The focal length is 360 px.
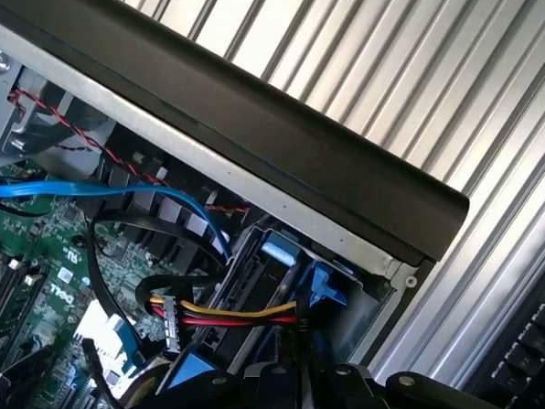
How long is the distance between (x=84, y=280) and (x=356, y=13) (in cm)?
34.1

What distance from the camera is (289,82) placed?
1.051 ft

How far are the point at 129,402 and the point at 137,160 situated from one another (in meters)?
0.17

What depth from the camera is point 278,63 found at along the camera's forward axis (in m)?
0.32

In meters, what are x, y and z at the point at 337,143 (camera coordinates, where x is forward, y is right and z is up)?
(0.152, 0.028, 0.026)

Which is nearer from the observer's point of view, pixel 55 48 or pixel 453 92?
pixel 55 48

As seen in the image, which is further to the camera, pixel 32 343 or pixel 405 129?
pixel 32 343

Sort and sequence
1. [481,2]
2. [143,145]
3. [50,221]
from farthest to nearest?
[50,221]
[481,2]
[143,145]

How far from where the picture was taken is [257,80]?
160mm

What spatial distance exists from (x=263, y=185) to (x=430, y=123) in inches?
8.46

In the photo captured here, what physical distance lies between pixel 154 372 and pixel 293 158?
0.20 metres

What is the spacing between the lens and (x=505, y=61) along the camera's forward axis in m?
0.30

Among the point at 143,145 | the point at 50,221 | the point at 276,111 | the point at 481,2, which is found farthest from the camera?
the point at 50,221

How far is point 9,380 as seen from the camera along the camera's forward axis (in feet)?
0.91

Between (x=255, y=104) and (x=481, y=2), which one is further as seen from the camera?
(x=481, y=2)

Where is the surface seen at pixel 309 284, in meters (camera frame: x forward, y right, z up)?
(0.193, 0.020, -0.043)

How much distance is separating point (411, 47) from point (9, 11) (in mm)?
281

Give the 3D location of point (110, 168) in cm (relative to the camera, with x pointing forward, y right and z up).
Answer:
(23.9, -10.8, 2.4)

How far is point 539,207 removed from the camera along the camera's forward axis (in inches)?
11.76

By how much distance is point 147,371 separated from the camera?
0.853 feet

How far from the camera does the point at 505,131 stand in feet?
0.98

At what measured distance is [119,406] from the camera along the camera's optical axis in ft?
0.79

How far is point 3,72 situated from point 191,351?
225 mm
